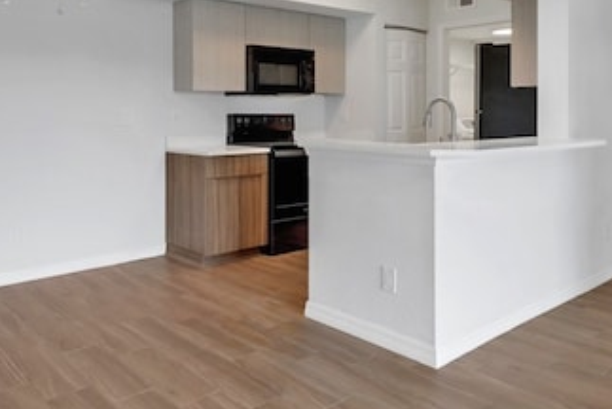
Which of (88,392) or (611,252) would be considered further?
(611,252)

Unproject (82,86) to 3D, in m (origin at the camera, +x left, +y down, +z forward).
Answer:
(1.75, -0.93, 4.33)

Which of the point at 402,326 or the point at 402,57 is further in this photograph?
the point at 402,57

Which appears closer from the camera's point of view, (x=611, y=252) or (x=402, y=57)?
(x=611, y=252)

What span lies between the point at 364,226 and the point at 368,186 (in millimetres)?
220

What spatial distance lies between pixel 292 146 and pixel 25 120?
2.28 m

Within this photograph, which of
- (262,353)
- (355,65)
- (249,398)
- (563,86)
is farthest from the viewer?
(355,65)

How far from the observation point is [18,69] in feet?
13.0

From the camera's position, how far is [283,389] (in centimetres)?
265

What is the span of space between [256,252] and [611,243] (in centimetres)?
272

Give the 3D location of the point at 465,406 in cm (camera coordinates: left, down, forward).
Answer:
(-65, 82, 255)

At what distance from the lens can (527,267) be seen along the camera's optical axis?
3.55 metres

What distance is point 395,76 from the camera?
6.07 m

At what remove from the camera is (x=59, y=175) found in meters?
4.31

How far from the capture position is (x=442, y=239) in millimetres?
2876

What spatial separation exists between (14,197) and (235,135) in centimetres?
200

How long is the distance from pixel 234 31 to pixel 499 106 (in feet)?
13.0

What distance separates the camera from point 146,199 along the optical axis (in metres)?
4.86

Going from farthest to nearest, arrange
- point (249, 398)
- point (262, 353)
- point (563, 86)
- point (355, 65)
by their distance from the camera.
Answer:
point (355, 65), point (563, 86), point (262, 353), point (249, 398)

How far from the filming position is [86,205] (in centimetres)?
448

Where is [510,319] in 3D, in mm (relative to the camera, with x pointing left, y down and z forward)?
(-1135, 625, 3417)

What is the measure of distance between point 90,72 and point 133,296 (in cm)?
179

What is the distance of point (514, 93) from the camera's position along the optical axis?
7120mm
